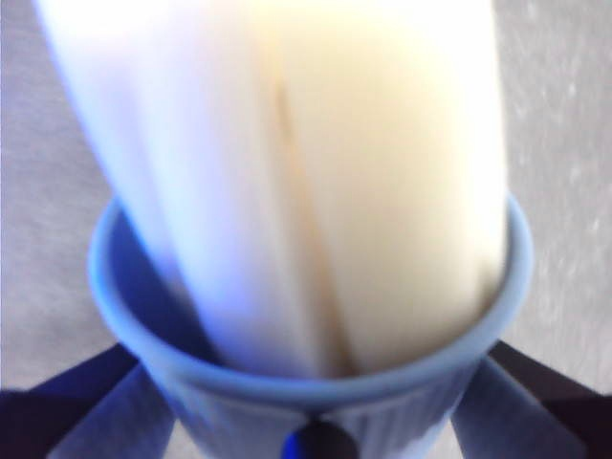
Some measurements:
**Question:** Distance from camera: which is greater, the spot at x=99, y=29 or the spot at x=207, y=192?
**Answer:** The spot at x=99, y=29

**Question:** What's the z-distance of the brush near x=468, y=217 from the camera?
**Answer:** No brush visible

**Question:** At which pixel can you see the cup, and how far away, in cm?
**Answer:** x=316, y=397, 5.8 centimeters

